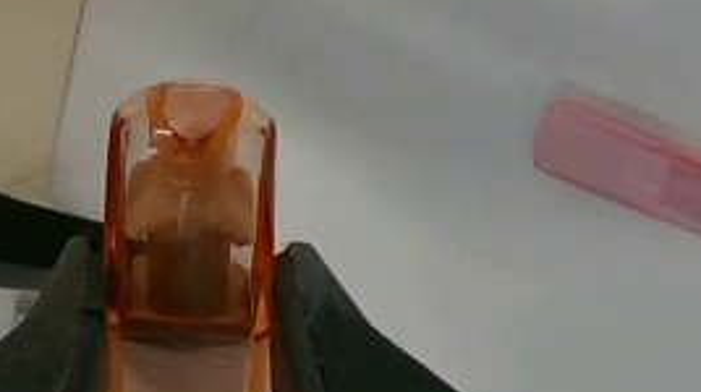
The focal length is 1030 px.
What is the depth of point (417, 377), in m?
0.093
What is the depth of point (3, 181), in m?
0.582
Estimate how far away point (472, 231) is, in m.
0.403
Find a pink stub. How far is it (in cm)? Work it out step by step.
Pixel: (597, 147)
Edges: (647, 214), (679, 136)
Span in the image = √((679 - 647)² + (214 - 136)²) = 84 px
Real span ≈ 2.8 cm
Distance from the camera = focal length · real span / span in the image = 1030 · 2.8 / 84 = 34.3 cm
